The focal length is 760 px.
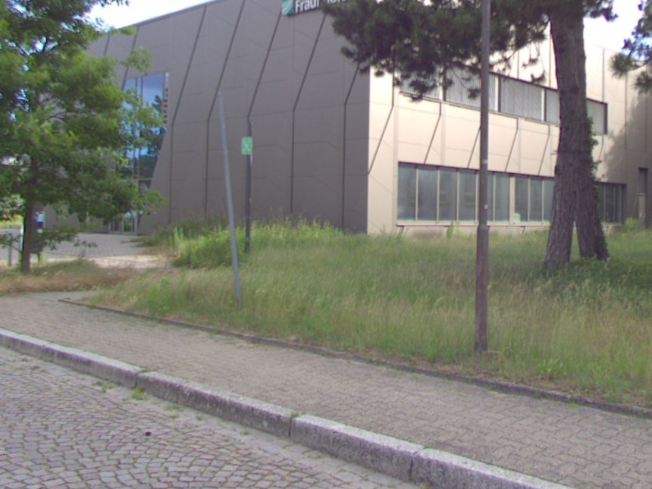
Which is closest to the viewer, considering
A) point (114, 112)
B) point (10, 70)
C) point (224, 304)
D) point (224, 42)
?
point (224, 304)

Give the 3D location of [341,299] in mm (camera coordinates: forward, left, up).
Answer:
(9836, -216, -684)

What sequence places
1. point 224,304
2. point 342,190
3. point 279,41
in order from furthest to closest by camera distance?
point 279,41
point 342,190
point 224,304

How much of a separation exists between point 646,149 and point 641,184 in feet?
6.40

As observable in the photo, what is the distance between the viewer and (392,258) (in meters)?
20.4

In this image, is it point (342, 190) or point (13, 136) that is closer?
point (13, 136)

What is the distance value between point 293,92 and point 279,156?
2.41 m

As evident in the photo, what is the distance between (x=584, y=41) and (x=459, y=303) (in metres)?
9.73

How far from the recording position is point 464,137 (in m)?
29.3

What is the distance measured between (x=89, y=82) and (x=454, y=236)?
16.6 meters

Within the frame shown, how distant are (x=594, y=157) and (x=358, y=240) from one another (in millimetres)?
7957

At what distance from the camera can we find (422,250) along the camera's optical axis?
73.7 ft

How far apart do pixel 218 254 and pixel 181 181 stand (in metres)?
15.6

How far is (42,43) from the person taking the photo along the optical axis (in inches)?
618

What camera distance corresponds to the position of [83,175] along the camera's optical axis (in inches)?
562

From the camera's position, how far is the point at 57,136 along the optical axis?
48.8 feet

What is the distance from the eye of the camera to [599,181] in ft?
54.9

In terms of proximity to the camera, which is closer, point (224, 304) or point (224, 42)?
point (224, 304)

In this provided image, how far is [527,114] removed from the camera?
32577mm

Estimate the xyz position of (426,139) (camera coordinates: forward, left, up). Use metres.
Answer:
(27.53, -3.73, 3.75)

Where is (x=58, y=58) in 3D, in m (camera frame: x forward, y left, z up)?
(15.11, 5.21, 3.54)

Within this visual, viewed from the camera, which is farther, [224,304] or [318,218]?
[318,218]

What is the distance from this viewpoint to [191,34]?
33.4m
